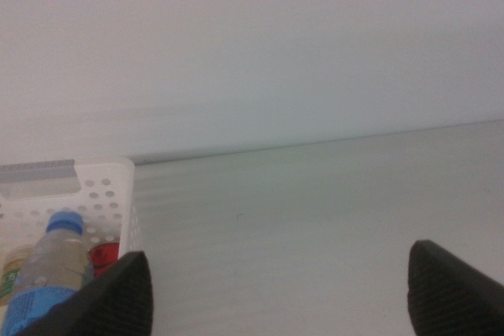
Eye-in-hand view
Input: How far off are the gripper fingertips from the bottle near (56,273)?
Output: Something like 0.300 m.
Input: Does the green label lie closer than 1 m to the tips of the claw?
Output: yes
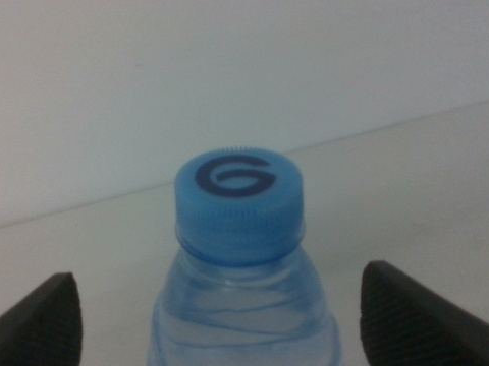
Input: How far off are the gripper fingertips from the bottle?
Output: Something like 0.181 m.
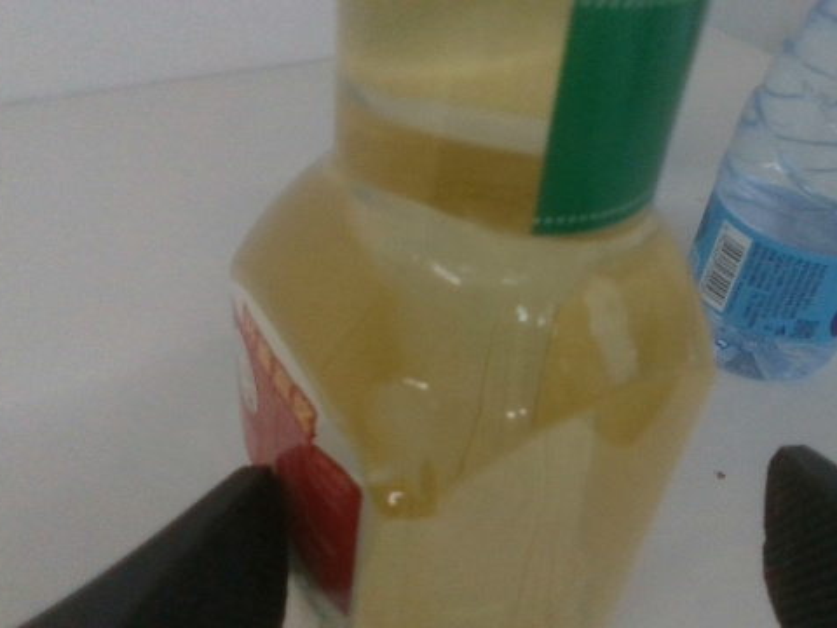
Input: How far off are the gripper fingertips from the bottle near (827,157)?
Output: Something like 0.187 m.
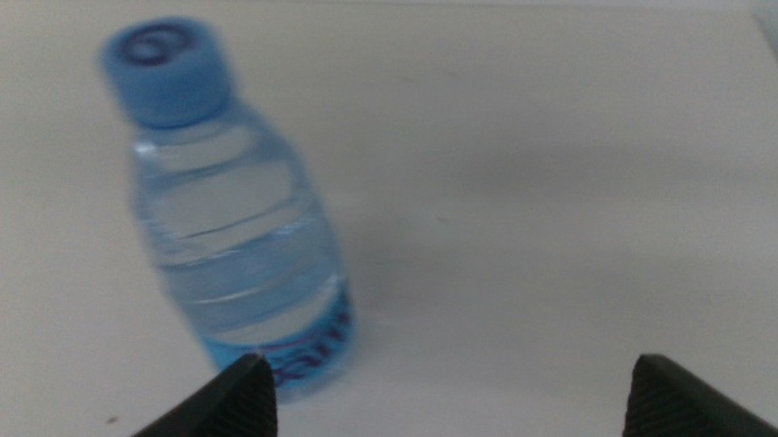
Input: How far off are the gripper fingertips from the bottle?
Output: Something like 0.094 m.
